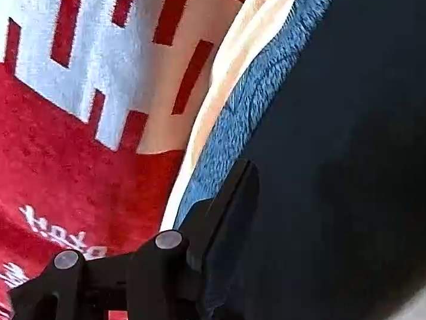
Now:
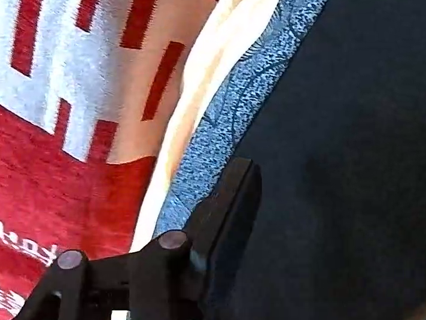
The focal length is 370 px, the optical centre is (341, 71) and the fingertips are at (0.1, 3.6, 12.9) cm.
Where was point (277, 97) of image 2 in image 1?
[288, 87]
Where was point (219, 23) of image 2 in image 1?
[243, 23]
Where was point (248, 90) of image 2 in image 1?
[264, 80]
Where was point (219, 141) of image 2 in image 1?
[237, 128]
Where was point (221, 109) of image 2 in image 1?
[240, 98]
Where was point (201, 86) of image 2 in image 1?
[225, 80]
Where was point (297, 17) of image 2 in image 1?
[308, 13]
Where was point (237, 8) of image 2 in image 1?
[260, 9]
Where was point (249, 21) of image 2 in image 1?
[269, 19]
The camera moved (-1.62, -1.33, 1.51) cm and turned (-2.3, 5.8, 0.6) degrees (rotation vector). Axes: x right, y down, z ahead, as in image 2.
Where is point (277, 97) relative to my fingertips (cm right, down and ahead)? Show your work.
Same point in image 1: (288, 87)
Lens distortion: small
Without the rotation = (288, 87) rotated by (2.3, -5.8, -0.6) degrees = (249, 73)
Parallax in x = 249 - 277 = -28 px
Pixels from centre = 249 - 341 = -92 px
Depth = (focal length · move right - pixels from centre · move ahead) / parallax = (370 · (-1.62) - (-92) · 1.51) / (-28) = (-599.4 - (-138.92)) / (-28) = -460.48 / (-28) = 16.4 cm
Right of the camera = (x - centre x) · depth / focal length = (277 - 341) · 16.4 / 370 = -2.8 cm
Down from the camera = (y - centre y) · depth / focal length = (97 - 71) · 16.4 / 370 = 1.2 cm
Offset = (right, down, depth) - fingertips = (-2.8, 1.2, 16.4) - (0.1, 3.6, 12.9) = (-2.9, -2.4, 3.5) cm
Between the fingers? no
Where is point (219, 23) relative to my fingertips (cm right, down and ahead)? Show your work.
Same point in image 1: (243, 23)
Lens distortion: too large to triangulate
Depth ≈ 26.1 cm
Right of the camera ≈ -9.0 cm
Down from the camera ≈ -3.5 cm
Offset = (right, down, depth) - fingertips = (-9.0, -3.5, 26.1) - (0.1, 3.6, 12.9) = (-9.1, -7.1, 13.2) cm
Between the fingers? no
